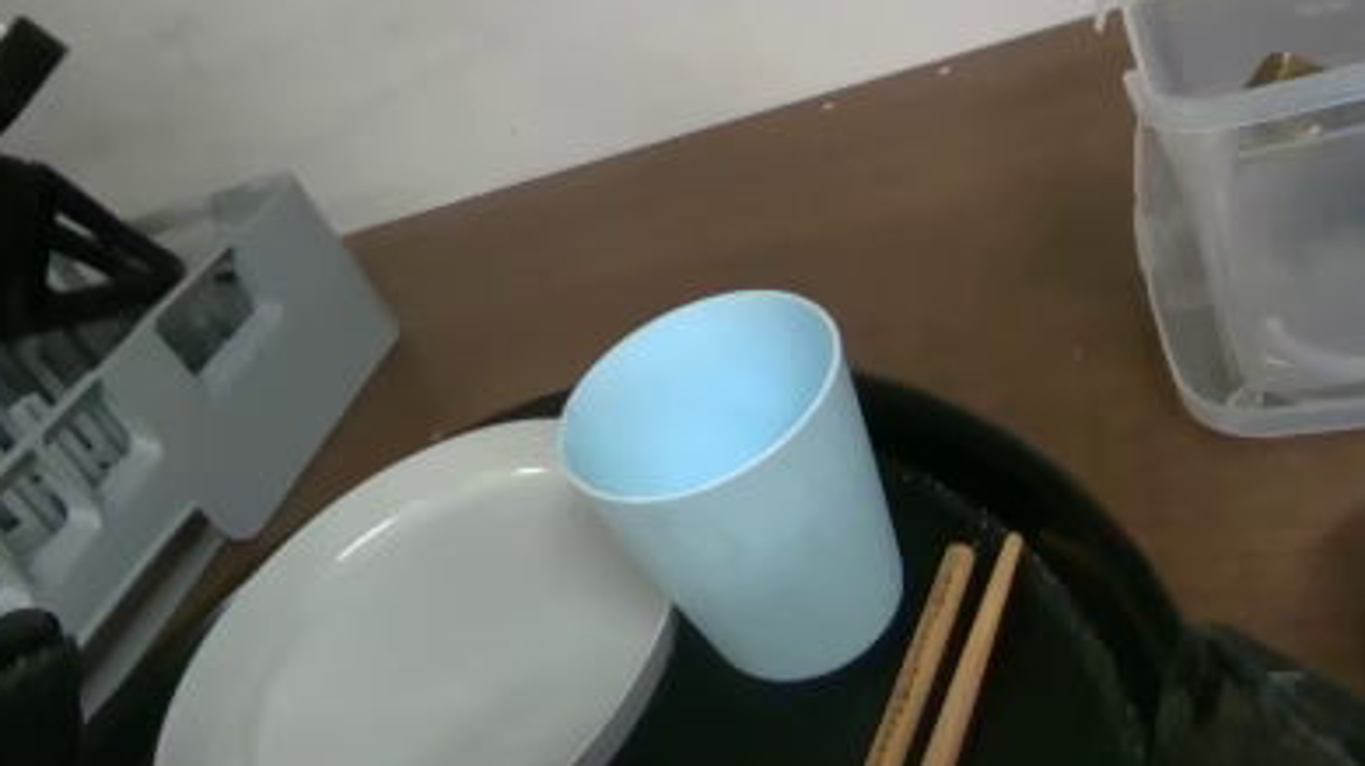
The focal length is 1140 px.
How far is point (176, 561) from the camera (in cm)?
45.8
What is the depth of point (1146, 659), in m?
0.255
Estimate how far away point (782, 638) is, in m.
0.291
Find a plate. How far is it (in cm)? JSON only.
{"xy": [425, 669], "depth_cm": 37.3}
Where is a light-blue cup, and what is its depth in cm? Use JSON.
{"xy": [712, 421], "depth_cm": 32.6}
